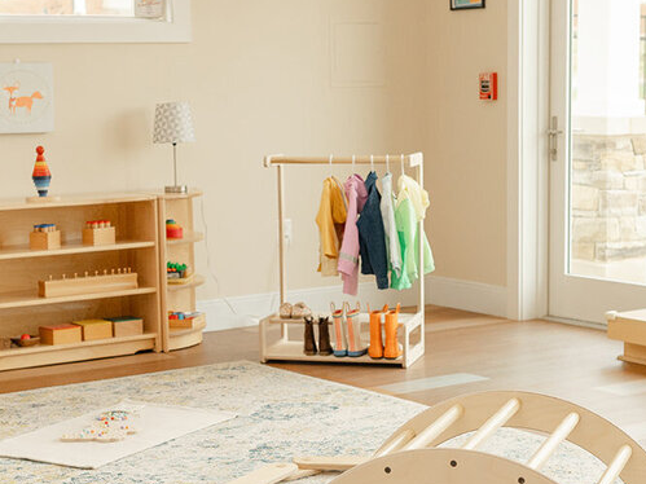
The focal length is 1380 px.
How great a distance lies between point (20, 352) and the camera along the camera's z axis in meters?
6.30

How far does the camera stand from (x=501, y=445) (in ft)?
15.7

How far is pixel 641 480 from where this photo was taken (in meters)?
3.36

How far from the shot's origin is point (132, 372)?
6210mm

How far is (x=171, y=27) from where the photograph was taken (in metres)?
7.01

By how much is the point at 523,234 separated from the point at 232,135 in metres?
1.64

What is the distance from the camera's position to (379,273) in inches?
248

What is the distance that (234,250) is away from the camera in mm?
7337

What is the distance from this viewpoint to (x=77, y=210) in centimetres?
675

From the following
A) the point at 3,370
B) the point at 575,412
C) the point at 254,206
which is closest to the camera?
the point at 575,412

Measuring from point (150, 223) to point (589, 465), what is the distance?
274cm

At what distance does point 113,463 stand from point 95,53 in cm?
275

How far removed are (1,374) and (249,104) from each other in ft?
6.72

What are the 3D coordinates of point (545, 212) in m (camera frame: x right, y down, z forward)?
(1.19, -0.15, 7.53)

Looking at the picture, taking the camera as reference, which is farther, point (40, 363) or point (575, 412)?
point (40, 363)

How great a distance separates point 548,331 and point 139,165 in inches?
88.5

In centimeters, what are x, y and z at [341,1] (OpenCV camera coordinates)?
(10, -131, 764)

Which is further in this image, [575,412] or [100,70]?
[100,70]

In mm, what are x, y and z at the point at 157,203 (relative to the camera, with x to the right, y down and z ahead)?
(-787, -181, 6545)

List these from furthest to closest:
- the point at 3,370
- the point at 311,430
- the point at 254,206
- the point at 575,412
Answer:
1. the point at 254,206
2. the point at 3,370
3. the point at 311,430
4. the point at 575,412

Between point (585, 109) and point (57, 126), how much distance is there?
8.91 ft

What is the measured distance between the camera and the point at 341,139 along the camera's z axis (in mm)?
7688
